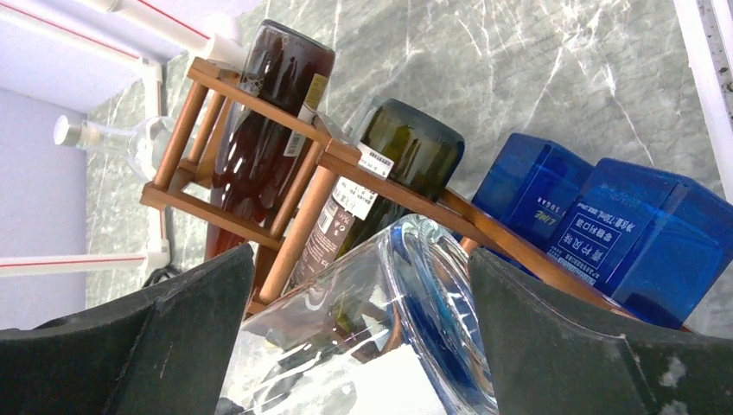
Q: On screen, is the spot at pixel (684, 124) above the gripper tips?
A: yes
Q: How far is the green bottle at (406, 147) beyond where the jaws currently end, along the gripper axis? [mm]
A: roughly 120 mm
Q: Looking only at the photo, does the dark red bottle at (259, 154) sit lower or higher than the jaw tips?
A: higher
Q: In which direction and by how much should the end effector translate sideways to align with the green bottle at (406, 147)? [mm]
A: right: 29 mm
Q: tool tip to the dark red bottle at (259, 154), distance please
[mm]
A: roughly 233 mm
